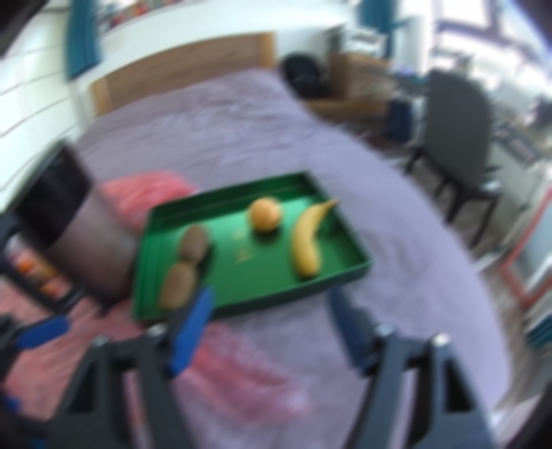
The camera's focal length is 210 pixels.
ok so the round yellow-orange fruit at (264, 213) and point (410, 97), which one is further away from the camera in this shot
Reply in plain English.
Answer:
Looks like point (410, 97).
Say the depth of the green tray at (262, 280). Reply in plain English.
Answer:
About 10.3 in from the camera.
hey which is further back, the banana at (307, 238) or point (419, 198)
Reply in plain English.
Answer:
The more distant is point (419, 198).
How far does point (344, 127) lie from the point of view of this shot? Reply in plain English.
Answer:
Estimated at 55.4 in.
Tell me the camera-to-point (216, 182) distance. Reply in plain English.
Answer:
Its depth is about 16.4 in.
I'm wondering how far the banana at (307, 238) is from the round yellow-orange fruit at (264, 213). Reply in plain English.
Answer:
Straight line: 2.9 in.
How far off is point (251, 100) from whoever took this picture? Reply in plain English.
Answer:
38.3 in, roughly.
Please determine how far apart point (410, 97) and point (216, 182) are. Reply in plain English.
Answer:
I get 63.9 in.
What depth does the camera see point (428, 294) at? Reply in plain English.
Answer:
The depth is 8.2 in.
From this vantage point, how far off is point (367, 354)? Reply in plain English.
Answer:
About 2.5 in.
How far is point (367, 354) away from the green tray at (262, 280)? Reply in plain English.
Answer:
My estimate is 8.0 in.
